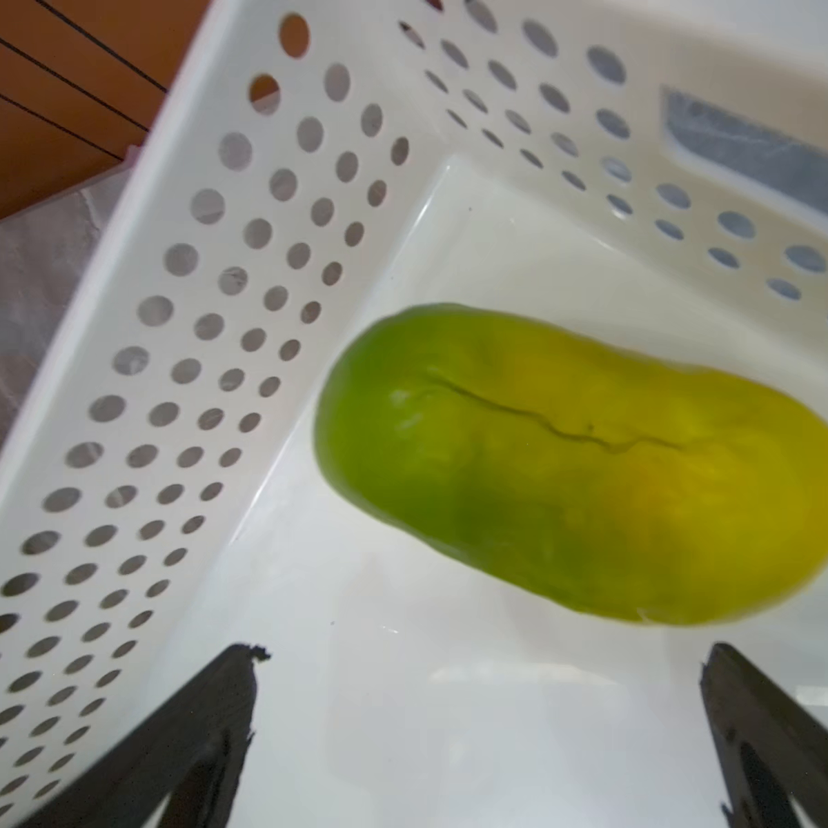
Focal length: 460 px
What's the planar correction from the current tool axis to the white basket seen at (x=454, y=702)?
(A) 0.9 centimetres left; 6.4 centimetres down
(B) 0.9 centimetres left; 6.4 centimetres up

(A)

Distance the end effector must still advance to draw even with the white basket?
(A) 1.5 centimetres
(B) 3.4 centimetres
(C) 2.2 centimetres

(B)

